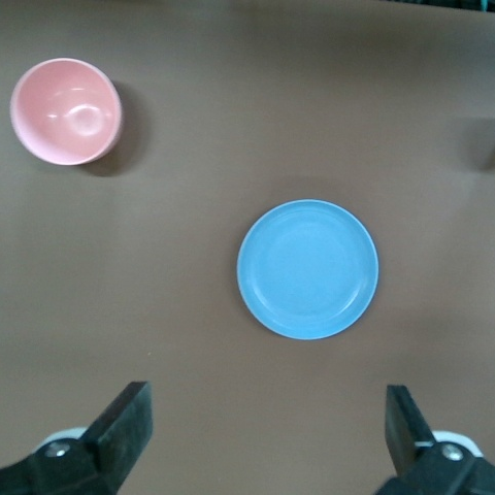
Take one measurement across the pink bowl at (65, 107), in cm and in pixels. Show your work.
Actual size: about 13.7 cm
Edge pixels: (66, 58), (66, 164)
Apparent size = 164 - 58 = 106 px
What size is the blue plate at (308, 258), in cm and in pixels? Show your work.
Actual size: about 20.0 cm
Edge pixels: (237, 269), (377, 269)
Apparent size = 377 - 237 = 140 px
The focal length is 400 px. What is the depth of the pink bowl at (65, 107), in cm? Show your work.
Distance from the camera = focal length * actual size / apparent size = 400 * 13.7 / 106 = 51.7 cm
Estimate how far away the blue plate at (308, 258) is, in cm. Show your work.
Distance from the camera = focal length * actual size / apparent size = 400 * 20.0 / 140 = 57.1 cm
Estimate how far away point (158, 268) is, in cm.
57.8
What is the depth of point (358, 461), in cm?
60.2
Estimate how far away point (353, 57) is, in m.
0.572
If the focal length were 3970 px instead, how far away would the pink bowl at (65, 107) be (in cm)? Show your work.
Distance from the camera = focal length * actual size / apparent size = 3970 * 13.7 / 106 = 513.1 cm
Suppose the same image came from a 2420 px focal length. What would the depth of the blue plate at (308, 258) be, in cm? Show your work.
Distance from the camera = focal length * actual size / apparent size = 2420 * 20.0 / 140 = 345.7 cm
